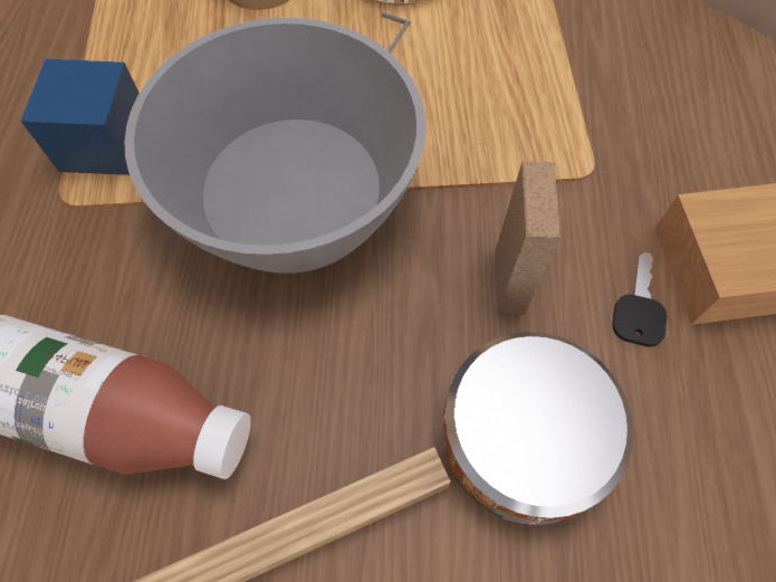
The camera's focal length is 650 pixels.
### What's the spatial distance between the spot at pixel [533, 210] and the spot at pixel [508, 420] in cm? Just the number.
9

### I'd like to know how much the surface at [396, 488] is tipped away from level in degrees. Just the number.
0

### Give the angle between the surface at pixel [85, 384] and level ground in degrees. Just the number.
4

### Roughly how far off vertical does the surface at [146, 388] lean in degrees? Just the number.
58

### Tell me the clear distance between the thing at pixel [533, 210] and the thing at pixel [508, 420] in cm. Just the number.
2

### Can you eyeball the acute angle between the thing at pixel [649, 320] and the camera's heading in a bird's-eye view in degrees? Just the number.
16

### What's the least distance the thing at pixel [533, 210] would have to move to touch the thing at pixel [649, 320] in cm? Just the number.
5

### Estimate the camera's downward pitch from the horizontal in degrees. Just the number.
64

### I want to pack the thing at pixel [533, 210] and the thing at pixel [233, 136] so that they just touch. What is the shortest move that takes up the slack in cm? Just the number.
5

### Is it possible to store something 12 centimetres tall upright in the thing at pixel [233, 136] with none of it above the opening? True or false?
false

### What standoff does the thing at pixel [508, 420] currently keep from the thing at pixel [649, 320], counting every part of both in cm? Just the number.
3

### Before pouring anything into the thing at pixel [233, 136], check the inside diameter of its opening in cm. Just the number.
14

